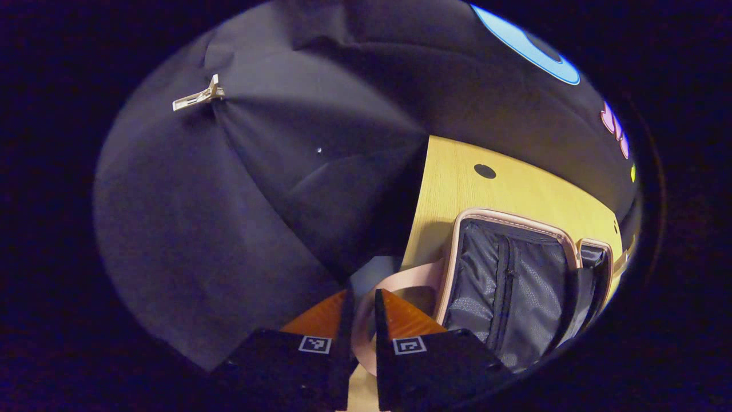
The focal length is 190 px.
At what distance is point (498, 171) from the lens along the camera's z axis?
343mm

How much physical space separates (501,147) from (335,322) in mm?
525

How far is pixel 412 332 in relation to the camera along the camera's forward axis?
72mm

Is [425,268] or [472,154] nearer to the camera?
[425,268]

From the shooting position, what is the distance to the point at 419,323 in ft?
0.265

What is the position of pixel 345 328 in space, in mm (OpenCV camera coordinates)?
(-13, 70, 77)

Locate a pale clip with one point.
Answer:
[197,97]

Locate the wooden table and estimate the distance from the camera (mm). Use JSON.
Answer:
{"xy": [514, 188], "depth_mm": 310}

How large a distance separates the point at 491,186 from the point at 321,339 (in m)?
0.390

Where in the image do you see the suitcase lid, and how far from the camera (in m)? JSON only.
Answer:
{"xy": [401, 280], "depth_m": 0.167}

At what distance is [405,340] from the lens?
6.2cm

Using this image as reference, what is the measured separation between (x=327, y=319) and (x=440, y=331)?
2.43 inches

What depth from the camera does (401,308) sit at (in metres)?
0.100

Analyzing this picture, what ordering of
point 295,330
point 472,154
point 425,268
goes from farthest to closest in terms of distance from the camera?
point 472,154, point 425,268, point 295,330

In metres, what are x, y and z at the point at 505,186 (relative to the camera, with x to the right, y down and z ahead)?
(0.290, -0.057, 0.315)

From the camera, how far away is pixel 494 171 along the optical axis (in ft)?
1.126

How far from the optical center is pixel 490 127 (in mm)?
330

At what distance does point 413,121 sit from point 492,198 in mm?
294

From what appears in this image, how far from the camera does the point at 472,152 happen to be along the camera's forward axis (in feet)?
1.280

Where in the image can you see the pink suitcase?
(503, 286)
